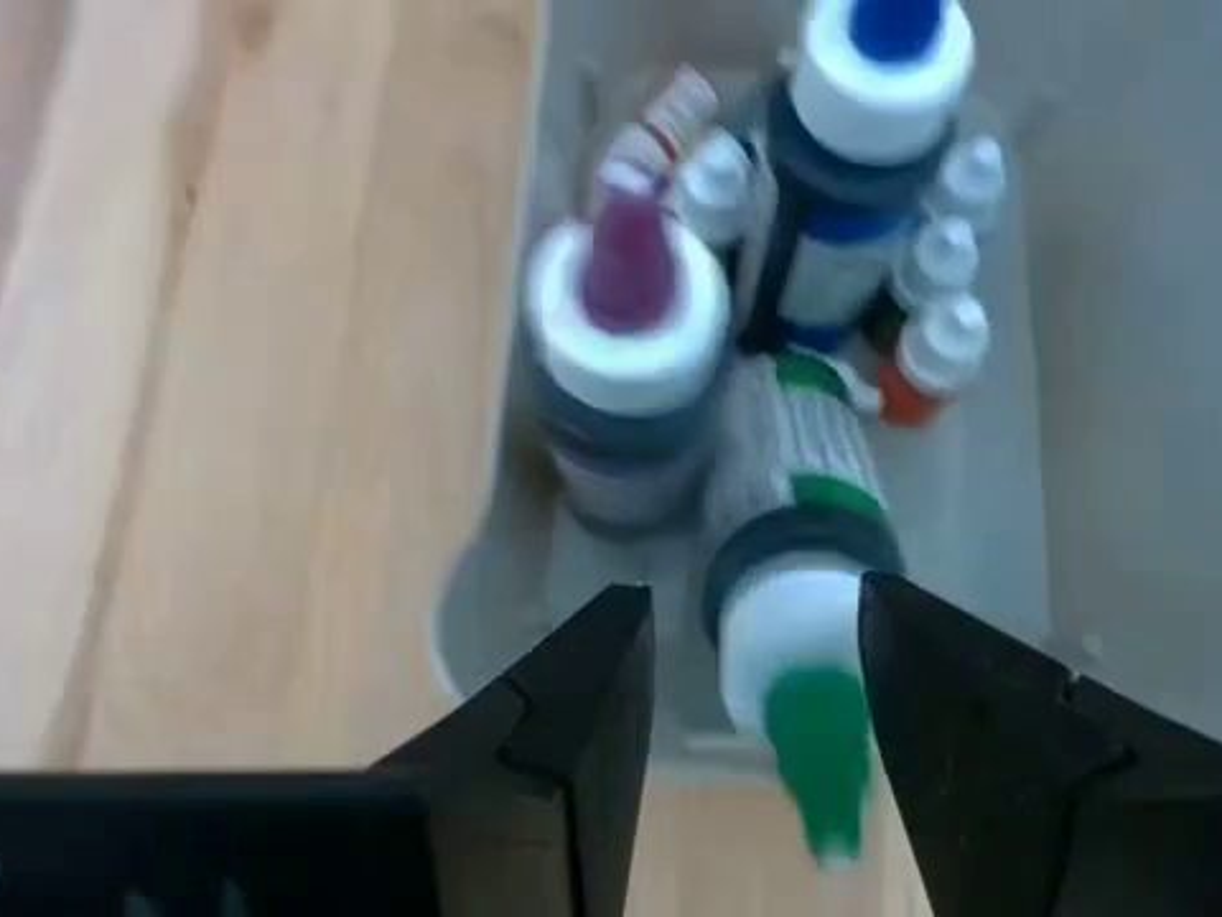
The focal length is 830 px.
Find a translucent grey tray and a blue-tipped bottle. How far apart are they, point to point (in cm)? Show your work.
Translucent grey tray: at (1185, 459), depth ≈ 16.2 cm
Blue-tipped bottle: at (877, 115), depth ≈ 13.0 cm
Gap across the image ≈ 8.8 cm
Depth gap = 16.2 - 13.0 = 3.2 cm
Distance = √(gap across the image² + depth gap²) = √(8.8² + 3.2²) = 9.4 cm
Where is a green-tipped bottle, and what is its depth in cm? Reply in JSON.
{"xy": [800, 599], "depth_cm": 11.8}
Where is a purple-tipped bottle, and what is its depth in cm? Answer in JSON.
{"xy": [627, 360], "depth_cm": 11.5}
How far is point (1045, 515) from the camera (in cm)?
20.6
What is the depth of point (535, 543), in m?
0.190
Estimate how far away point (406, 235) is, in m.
0.224
